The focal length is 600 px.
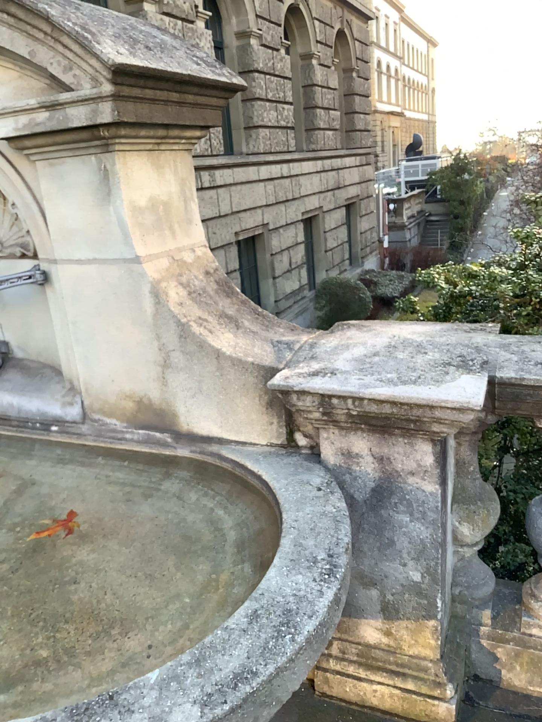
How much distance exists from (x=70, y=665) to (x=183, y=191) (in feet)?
4.62

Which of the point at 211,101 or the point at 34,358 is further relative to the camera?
the point at 34,358

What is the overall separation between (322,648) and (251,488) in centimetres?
59

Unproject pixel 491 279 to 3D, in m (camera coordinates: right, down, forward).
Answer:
(0.93, -0.31, 2.53)

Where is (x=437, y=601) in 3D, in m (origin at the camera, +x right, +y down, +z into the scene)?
(0.48, 0.71, 1.74)

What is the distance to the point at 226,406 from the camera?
1794mm

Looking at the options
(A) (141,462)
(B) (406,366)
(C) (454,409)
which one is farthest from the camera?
(A) (141,462)

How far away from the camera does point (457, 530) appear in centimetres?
180

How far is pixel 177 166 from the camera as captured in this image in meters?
1.93

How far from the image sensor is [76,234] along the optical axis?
71.6 inches

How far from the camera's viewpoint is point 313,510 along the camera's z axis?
1.43 meters

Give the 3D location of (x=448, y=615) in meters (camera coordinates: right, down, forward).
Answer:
(0.56, 0.81, 1.88)

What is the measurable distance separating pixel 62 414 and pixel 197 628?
117 centimetres

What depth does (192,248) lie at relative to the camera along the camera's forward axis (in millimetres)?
1998

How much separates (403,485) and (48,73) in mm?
1509

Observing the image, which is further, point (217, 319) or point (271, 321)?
point (271, 321)

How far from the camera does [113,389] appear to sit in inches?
77.4

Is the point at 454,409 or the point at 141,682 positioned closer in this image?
the point at 141,682

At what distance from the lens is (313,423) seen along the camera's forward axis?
1.64m

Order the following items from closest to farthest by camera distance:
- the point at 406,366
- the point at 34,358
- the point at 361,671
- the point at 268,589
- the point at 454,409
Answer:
the point at 268,589, the point at 454,409, the point at 406,366, the point at 361,671, the point at 34,358

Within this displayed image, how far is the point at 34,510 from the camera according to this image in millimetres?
2301

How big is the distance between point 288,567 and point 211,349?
702 millimetres

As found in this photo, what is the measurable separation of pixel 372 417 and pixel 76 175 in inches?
42.6
